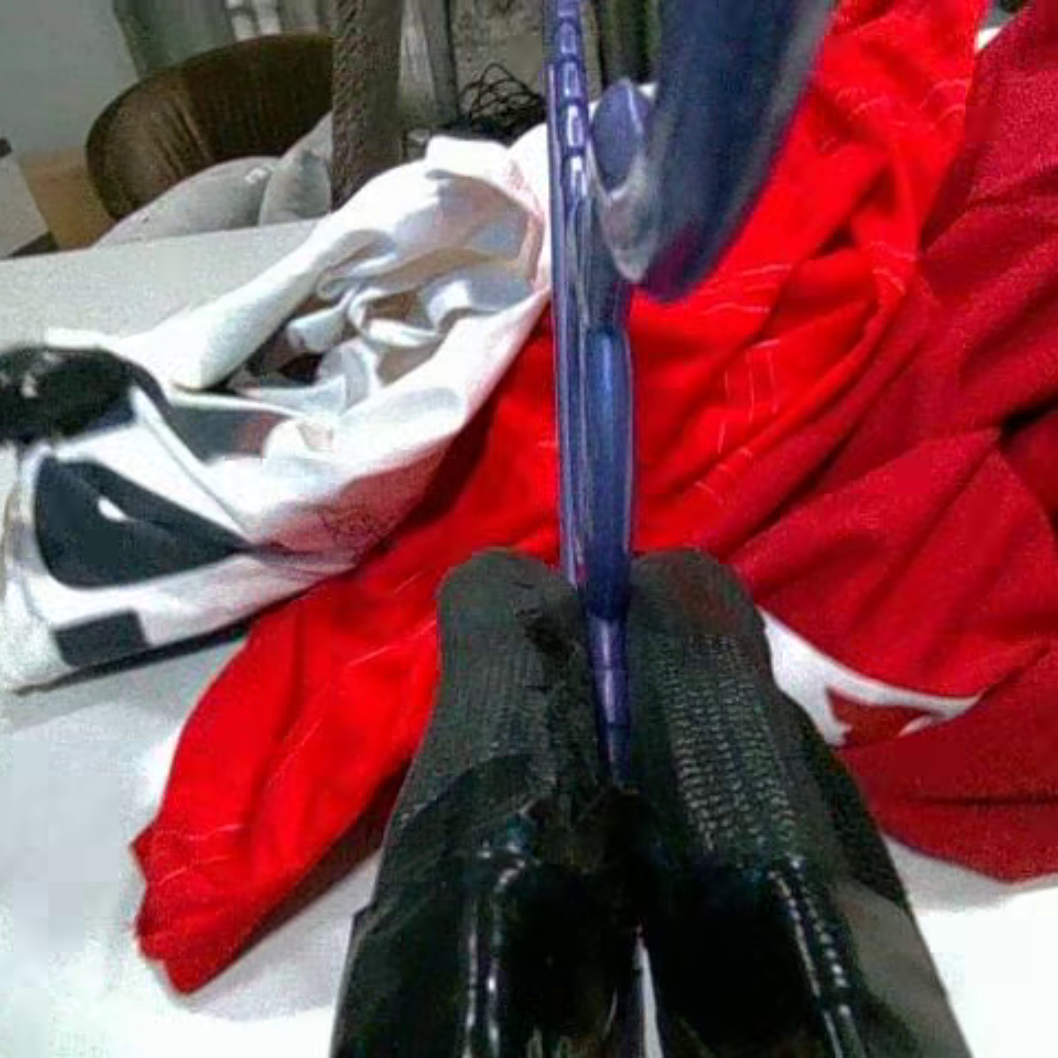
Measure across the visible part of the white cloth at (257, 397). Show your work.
Physical size ~ 11.1 cm
Endpoints: (210, 302), (343, 570)
Apparent size = sqrt((343 - 210)**2 + (570 - 302)**2) = 299 px
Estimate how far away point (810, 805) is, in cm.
6.1
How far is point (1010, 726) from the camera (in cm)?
19.6
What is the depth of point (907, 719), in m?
0.20
